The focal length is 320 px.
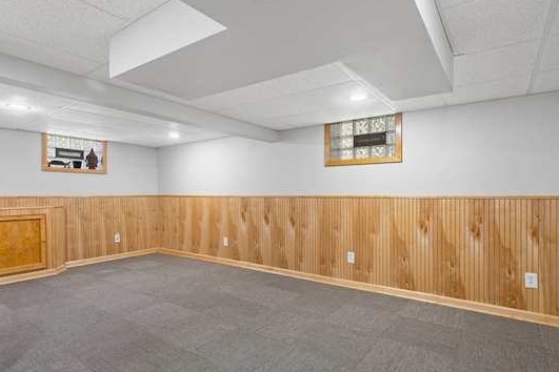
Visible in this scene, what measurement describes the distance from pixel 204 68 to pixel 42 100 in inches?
93.0

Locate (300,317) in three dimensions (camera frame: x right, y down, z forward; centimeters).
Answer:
(21, 131, 311)

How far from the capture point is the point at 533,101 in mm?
3255

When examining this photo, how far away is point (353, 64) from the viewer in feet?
6.71

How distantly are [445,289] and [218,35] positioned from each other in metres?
3.51

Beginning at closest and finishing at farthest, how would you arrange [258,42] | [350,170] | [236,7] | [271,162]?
[236,7]
[258,42]
[350,170]
[271,162]

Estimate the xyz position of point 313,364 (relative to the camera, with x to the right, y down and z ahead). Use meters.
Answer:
(0.24, 1.30, 2.27)

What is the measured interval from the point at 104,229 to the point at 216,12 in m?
5.50

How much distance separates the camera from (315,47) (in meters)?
1.81

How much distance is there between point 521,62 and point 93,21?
3.01m

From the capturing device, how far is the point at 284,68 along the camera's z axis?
7.01 ft

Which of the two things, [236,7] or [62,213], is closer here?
[236,7]

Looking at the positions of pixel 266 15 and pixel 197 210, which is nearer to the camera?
pixel 266 15

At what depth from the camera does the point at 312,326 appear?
2.91m

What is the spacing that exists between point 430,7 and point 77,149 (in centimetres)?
600

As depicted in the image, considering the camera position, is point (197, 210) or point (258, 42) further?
point (197, 210)

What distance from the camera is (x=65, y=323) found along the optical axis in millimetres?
2927

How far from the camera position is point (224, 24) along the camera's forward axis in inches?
62.0

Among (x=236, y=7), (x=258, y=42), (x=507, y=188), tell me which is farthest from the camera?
(x=507, y=188)

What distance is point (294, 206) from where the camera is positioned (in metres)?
4.80

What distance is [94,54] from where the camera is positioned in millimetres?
2314

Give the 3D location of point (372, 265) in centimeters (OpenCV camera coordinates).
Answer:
(119, 102, 407)

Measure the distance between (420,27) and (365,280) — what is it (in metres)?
3.25
